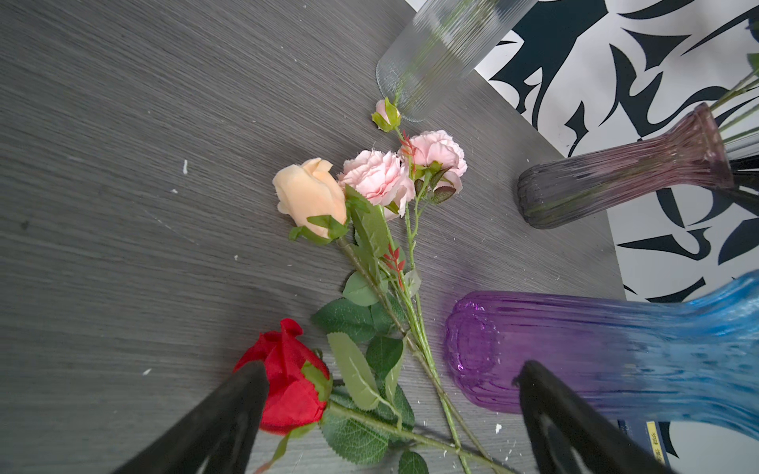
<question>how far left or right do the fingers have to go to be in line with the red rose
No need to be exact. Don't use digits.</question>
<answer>five centimetres left</answer>
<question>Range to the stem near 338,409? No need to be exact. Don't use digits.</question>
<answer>eighteen centimetres</answer>
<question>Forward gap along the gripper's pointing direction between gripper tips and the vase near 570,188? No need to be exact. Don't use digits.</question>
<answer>thirty centimetres</answer>
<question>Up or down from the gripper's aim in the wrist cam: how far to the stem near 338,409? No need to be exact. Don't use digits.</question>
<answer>nine centimetres down</answer>
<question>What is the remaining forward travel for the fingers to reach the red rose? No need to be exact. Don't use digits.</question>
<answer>three centimetres</answer>
